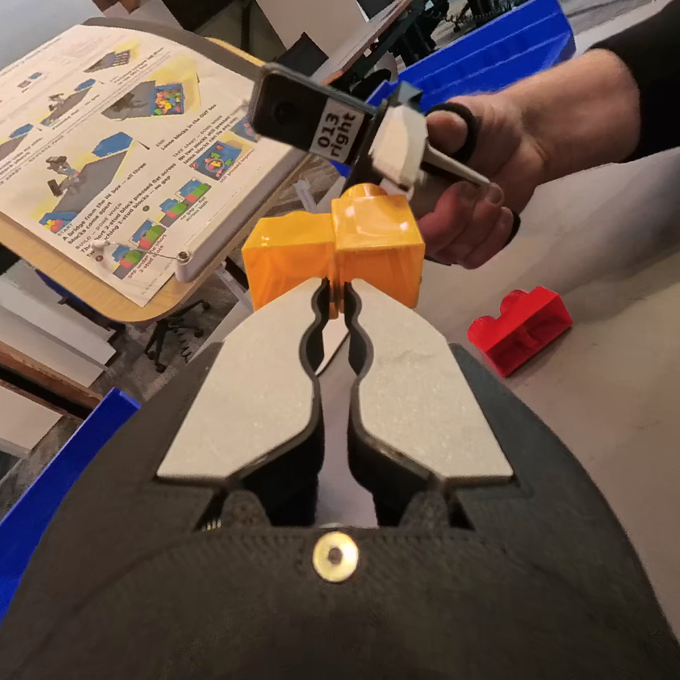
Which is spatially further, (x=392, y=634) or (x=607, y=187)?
(x=607, y=187)

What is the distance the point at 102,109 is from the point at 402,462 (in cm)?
49.4

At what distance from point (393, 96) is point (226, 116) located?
27.5 cm

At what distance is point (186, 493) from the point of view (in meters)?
0.06

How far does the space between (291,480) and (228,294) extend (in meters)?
3.02

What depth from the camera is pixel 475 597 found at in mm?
48

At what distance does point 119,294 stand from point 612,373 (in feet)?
1.26

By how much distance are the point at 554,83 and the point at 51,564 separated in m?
0.32

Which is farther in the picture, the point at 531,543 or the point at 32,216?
the point at 32,216

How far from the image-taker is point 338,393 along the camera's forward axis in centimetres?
35.6

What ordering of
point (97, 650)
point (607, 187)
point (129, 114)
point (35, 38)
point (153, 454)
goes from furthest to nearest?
point (35, 38)
point (129, 114)
point (607, 187)
point (153, 454)
point (97, 650)

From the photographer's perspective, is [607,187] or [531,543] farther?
[607,187]

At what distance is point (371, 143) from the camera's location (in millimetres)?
214

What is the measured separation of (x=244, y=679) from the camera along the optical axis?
0.04 metres

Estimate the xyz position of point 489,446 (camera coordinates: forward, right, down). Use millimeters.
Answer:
(70, 29, 20)

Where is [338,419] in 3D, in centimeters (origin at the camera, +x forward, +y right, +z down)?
(33.6, -0.2, 7.2)

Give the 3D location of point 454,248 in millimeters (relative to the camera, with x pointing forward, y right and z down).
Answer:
(225, 74, -60)

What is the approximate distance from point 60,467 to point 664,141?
627 mm

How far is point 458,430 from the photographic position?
73 mm

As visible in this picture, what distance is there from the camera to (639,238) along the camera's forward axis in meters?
0.26

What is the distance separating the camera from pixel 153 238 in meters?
0.33

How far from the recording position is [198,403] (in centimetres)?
7.8

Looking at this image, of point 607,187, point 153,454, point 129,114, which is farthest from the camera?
point 129,114
